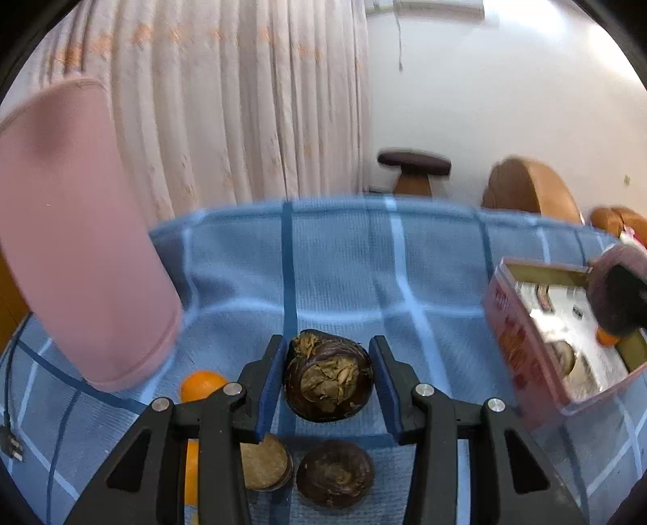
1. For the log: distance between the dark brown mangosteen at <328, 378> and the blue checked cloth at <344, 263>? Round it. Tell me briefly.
About 14 cm apart.
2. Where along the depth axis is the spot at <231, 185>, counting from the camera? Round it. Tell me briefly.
Roughly 102 cm.
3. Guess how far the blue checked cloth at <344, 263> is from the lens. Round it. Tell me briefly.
About 23 cm from the camera.
